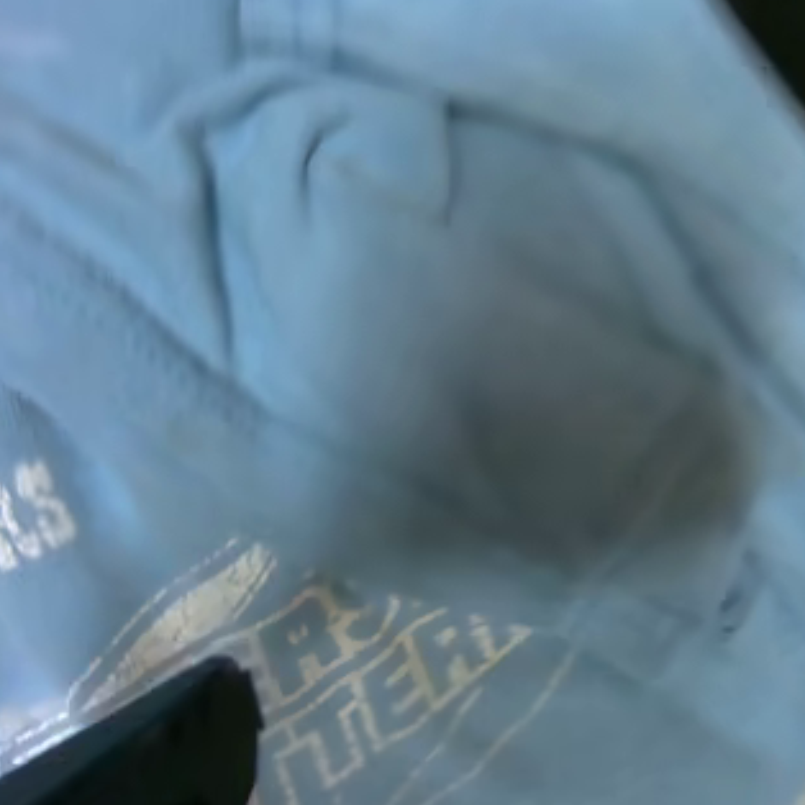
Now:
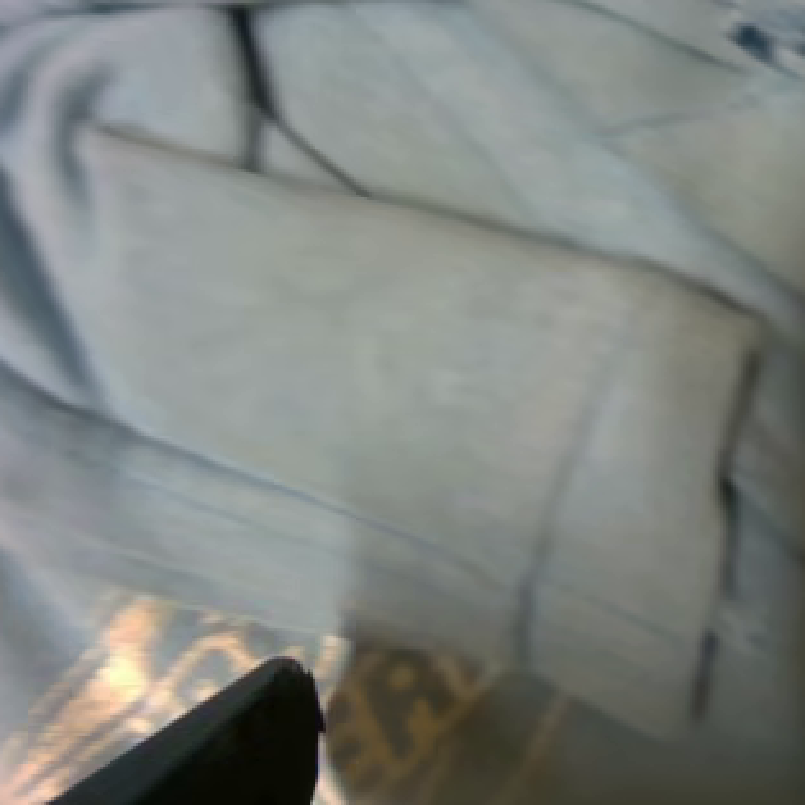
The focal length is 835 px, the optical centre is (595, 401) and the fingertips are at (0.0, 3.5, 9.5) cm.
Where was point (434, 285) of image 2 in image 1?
[587, 360]
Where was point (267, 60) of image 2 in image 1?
[462, 152]
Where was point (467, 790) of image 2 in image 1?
[485, 729]
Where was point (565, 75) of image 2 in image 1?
[703, 249]
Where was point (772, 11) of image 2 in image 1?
out of view
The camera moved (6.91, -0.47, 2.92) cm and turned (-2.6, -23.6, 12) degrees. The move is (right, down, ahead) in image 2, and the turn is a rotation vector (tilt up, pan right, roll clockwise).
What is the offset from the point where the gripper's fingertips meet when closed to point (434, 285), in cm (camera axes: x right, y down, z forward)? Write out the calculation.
In image 1: (587, 360)
Lens distortion: small
Without the rotation = (587, 360) rotated by (2.6, 23.6, -12) degrees = (934, 281)
Parallax in x = 934 - 434 = 500 px
Pixels from centre = 934 - 595 = 339 px
Depth = (focal length * move right - pixels from centre * move ahead) / parallax = (835 * 6.91 - 339 * 2.92) / 500 = (5769.85 - 989.88) / 500 = 4779.97 / 500 = 9.6 cm
Right of the camera = (x - centre x) * depth / focal length = (434 - 595) * 9.6 / 835 = -1.9 cm
Down from the camera = (y - centre y) * depth / focal length = (285 - 401) * 9.6 / 835 = -1.3 cm
Offset = (right, down, depth) - fingertips = (-1.9, -1.3, 9.6) - (0.0, 3.5, 9.5) = (-1.9, -4.8, 0.1) cm
Between the fingers? no
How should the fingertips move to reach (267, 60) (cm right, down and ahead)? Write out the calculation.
In image 1: (462, 152)
Lens distortion: small
Without the rotation = (462, 152) rotated by (2.6, 23.6, -12) degrees = (754, 105)
Parallax in x = 754 - 267 = 487 px
Pixels from centre = 754 - 595 = 159 px
Depth = (focal length * move right - pixels from centre * move ahead) / parallax = (835 * 6.91 - 159 * 2.92) / 487 = (5769.85 - 464.28) / 487 = 5305.57 / 487 = 10.9 cm
Right of the camera = (x - centre x) * depth / focal length = (267 - 595) * 10.9 / 835 = -4.3 cm
Down from the camera = (y - centre y) * depth / focal length = (60 - 401) * 10.9 / 835 = -4.5 cm
Offset = (right, down, depth) - fingertips = (-4.3, -4.5, 10.9) - (0.0, 3.5, 9.5) = (-4.3, -8.0, 1.4) cm
Between the fingers? no
